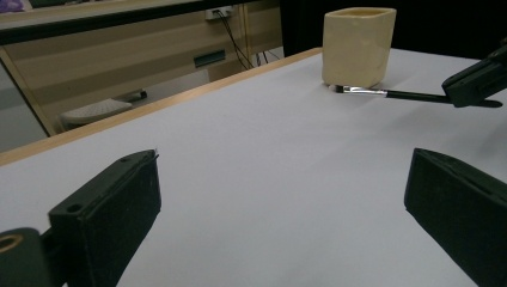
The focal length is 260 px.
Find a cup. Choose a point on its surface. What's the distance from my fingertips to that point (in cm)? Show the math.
Where the fingertips would meet: pixel (276, 160), depth: about 11.4 cm
Cup: pixel (359, 44), depth: about 35.6 cm
Forward = object depth - fingertip depth = 35.6 - 11.4 = 24.2 cm
Right of the fingertips: about 13.6 cm
Down from the fingertips: about -14.4 cm
Distance = sqrt(forward^2 + right^2 + down^2) = sqrt(24.2^2 + 13.6^2 + (-14.4)^2) = 31.3 cm
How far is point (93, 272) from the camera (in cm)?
5.8
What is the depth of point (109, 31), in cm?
118.5
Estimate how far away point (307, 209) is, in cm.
21.9
